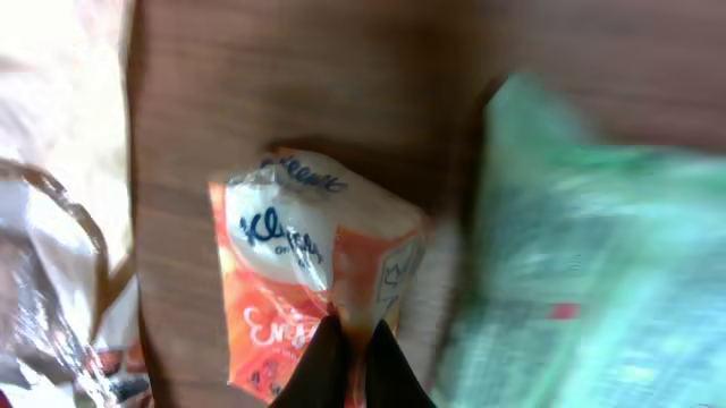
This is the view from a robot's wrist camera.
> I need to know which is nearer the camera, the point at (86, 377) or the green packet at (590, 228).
the green packet at (590, 228)
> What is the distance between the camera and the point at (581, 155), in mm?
around 70 mm
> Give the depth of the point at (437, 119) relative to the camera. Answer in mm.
around 95 mm
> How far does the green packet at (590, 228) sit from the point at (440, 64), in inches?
around 2.0 in
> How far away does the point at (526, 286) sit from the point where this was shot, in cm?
around 8.2 cm
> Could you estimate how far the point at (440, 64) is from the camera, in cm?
around 9.0 cm
